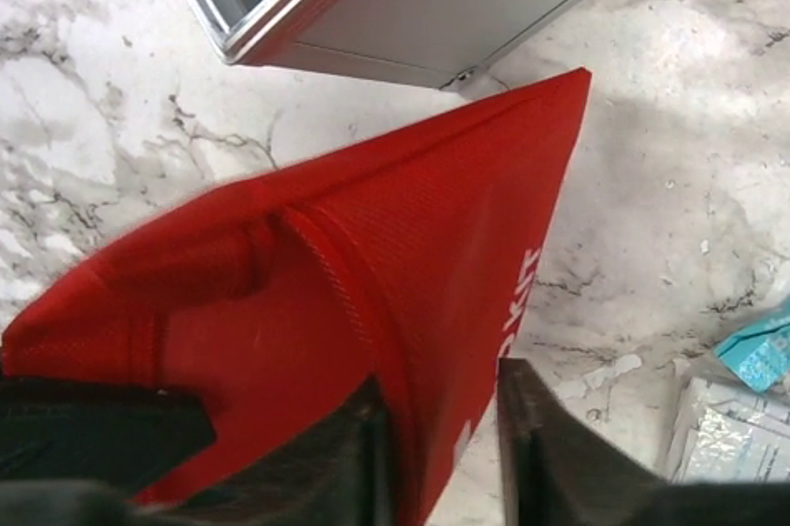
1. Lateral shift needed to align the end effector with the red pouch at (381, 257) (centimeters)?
Left by 1.1 cm.
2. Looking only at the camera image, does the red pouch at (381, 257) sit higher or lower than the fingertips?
Higher.
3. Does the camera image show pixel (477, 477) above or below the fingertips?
Below.
